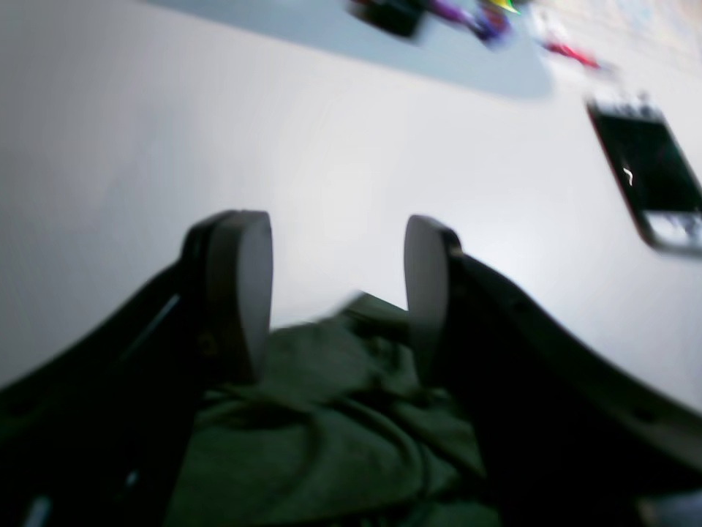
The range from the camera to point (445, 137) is 16.6 in.
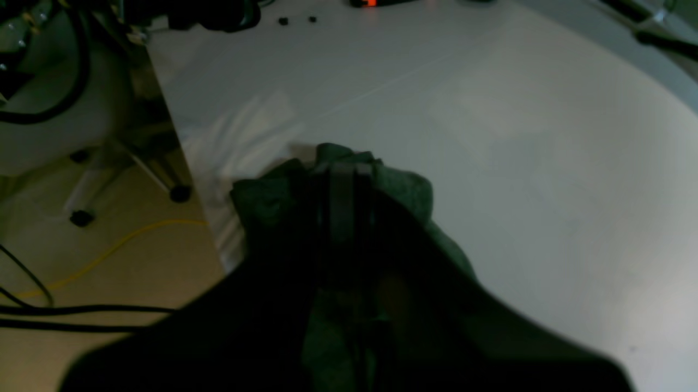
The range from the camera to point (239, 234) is 12.5 in.
